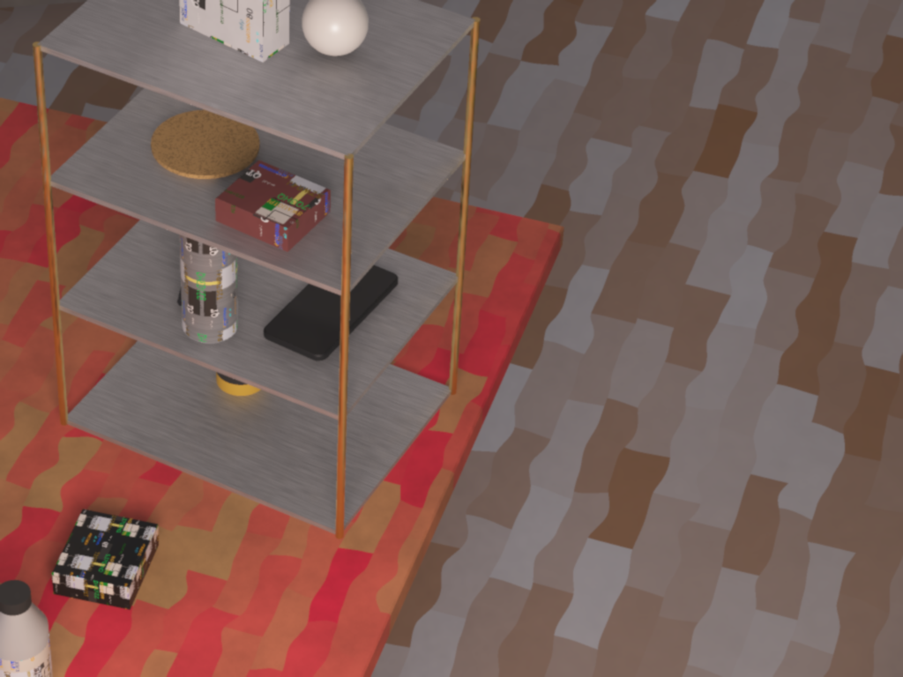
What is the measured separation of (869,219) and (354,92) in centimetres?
200.6

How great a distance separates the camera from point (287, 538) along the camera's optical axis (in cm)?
250.0

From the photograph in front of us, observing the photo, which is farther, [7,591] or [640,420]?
[640,420]

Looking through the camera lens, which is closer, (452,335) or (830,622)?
(452,335)

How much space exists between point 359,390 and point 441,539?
1.154 metres

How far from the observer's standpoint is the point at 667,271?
4.011 m

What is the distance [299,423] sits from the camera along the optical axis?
8.569 feet

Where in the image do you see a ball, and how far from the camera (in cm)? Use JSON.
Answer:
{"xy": [335, 26], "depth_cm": 226.8}

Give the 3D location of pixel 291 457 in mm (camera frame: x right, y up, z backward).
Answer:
(-158, -118, -2574)

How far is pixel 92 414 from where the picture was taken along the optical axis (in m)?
2.608

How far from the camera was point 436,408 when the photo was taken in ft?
8.656

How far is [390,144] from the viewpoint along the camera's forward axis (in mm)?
2466

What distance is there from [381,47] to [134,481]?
522 millimetres

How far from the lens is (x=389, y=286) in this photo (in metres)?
2.531

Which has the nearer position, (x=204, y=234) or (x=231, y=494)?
(x=204, y=234)

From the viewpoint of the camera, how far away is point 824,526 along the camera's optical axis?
3610 millimetres

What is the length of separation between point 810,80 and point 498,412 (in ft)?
3.297

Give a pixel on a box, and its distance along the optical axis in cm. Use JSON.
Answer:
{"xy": [272, 205], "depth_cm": 234.4}

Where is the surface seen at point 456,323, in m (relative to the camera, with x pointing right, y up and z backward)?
(0.005, 0.015, -2.599)
